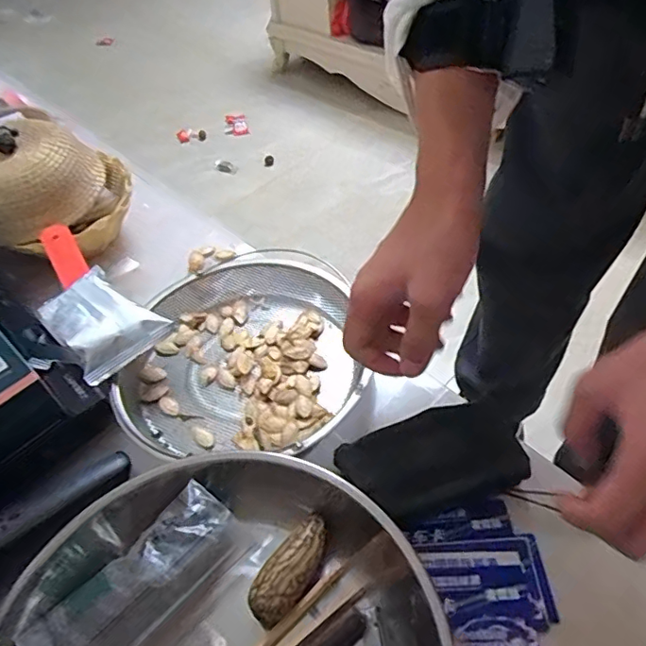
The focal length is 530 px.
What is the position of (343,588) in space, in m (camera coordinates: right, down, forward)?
(0.013, 0.174, 0.349)

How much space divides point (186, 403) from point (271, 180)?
1.12 metres

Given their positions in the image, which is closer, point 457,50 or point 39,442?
point 457,50

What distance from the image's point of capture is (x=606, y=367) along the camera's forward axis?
12.07 inches

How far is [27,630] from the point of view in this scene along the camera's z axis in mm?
317

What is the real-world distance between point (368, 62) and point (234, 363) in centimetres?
156.0

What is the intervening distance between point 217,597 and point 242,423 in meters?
0.13

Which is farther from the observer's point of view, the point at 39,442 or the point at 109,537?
the point at 39,442

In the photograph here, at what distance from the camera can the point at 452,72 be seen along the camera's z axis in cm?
31.1

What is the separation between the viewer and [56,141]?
538 millimetres

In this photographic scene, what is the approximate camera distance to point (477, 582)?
33.5cm

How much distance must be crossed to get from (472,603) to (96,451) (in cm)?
28.3

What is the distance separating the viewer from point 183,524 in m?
0.35

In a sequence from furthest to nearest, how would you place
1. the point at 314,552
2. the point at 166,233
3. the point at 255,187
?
the point at 255,187
the point at 166,233
the point at 314,552

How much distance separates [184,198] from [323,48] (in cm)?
80.0

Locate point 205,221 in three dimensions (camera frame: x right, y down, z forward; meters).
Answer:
(-0.292, -0.253, 1.328)

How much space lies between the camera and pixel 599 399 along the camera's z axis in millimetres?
301

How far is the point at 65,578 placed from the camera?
1.113 feet

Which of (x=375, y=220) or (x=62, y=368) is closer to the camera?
(x=62, y=368)

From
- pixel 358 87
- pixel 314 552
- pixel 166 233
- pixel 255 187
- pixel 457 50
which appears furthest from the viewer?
pixel 358 87

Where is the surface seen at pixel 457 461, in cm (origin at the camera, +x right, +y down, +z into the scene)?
(9.1, 9.3, 36.0)

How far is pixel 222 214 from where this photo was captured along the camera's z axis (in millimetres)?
1346

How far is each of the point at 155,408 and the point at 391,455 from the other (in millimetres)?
202
